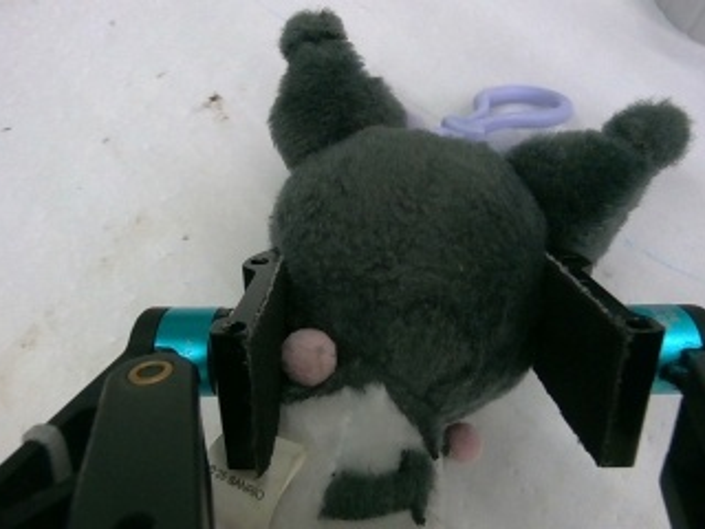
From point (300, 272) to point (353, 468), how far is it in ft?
0.101

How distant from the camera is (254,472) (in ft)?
0.214

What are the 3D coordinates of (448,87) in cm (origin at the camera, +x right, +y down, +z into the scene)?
(3.1, -5.7, 15.3)

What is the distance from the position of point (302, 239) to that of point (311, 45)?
4.3 cm

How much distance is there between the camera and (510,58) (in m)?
0.151

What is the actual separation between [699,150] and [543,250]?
3.38 inches

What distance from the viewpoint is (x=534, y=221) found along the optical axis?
8.0 centimetres

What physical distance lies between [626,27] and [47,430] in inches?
6.99

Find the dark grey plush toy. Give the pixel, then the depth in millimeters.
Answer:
(406, 245), 71 millimeters

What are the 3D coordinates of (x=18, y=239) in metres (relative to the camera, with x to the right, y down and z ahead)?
(-0.119, -0.009, 0.172)

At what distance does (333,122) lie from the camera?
0.295 feet

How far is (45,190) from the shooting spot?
0.576 ft

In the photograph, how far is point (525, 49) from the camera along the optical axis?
151mm

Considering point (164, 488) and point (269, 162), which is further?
point (269, 162)

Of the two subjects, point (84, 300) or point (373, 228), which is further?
point (84, 300)

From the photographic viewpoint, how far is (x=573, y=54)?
0.147m

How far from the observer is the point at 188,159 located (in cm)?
16.6

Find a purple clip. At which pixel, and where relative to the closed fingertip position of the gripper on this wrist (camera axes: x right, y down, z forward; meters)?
(505, 113), offset (0.035, -0.052, 0.031)

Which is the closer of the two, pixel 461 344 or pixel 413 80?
pixel 461 344
